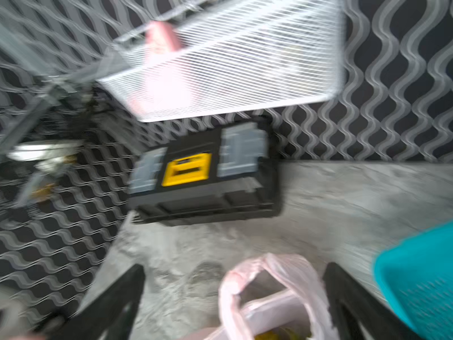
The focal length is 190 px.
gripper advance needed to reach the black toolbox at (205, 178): 12.0 inches
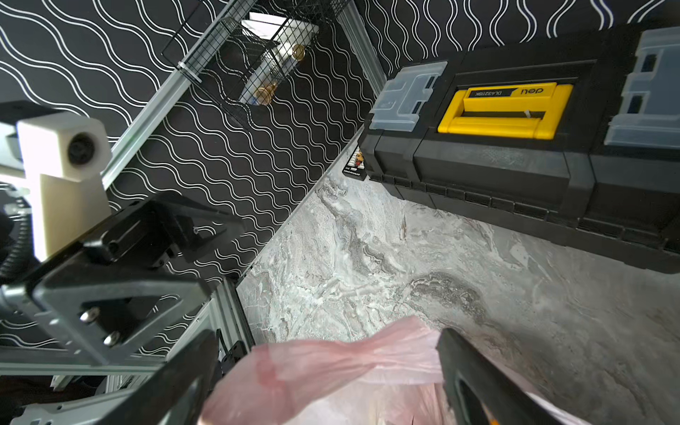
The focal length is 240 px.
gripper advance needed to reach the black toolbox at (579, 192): 6.1 inches
